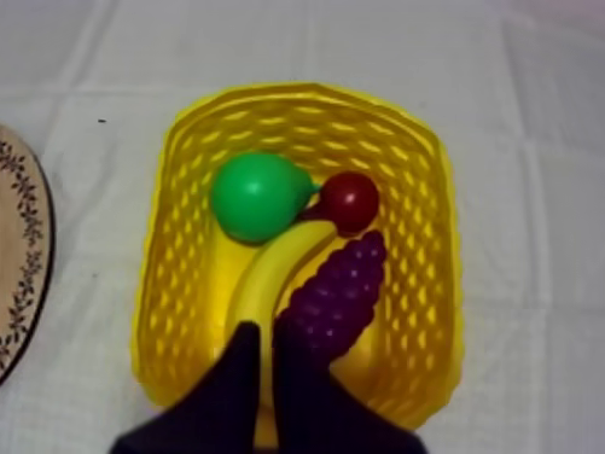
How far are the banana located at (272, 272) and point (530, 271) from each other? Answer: 22.2 centimeters.
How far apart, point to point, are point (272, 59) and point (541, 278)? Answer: 31.8 centimeters.
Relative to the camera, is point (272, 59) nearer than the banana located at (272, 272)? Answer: Nope.
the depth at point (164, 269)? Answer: 27.4 centimeters.
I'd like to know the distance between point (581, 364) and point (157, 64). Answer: 47.8 centimeters.
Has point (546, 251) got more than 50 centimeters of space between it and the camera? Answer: Nope.
